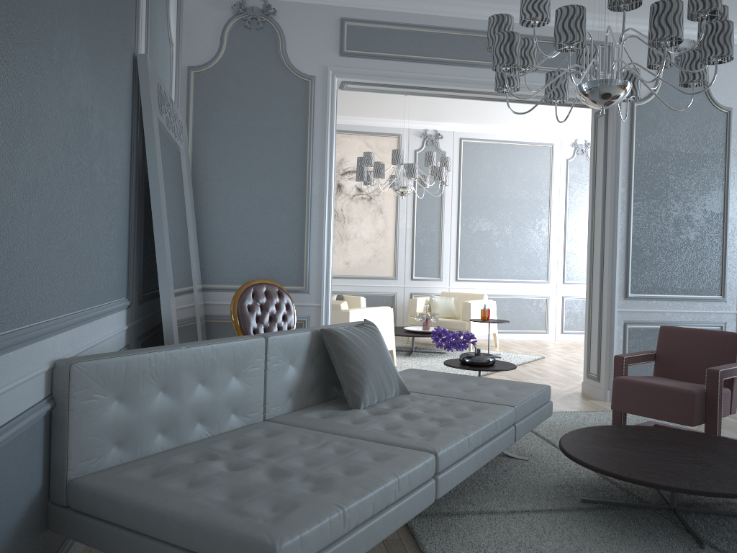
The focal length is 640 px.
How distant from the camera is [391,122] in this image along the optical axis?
802 cm

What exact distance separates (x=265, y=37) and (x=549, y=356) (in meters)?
4.50

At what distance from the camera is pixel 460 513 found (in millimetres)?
2430

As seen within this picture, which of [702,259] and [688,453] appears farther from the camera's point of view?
[702,259]

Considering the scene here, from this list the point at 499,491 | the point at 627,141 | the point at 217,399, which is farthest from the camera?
the point at 627,141

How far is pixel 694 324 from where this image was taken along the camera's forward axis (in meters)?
4.72

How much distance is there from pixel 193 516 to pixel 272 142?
308 centimetres

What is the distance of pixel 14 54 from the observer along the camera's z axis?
1.39 metres

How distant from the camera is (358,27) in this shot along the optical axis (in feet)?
14.1

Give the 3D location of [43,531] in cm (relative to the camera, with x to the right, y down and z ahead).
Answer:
(-85, 70, 167)

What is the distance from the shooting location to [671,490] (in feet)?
6.99

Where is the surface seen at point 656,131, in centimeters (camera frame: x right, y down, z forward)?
(210, -98, 466)

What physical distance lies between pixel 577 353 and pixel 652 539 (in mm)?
5058

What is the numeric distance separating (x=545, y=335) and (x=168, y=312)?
6607 millimetres

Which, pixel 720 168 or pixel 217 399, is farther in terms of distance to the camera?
pixel 720 168

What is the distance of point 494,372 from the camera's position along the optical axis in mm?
5695

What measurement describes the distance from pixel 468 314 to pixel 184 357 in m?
5.30

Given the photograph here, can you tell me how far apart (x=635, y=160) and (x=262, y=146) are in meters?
2.67

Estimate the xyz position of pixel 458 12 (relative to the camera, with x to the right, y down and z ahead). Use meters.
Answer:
(0.62, -1.74, 4.39)

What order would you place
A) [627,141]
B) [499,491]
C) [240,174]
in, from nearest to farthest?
[499,491], [240,174], [627,141]

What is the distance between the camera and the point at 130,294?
266 cm

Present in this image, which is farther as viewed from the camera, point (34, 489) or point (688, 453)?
point (688, 453)

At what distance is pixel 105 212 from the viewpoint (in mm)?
2231
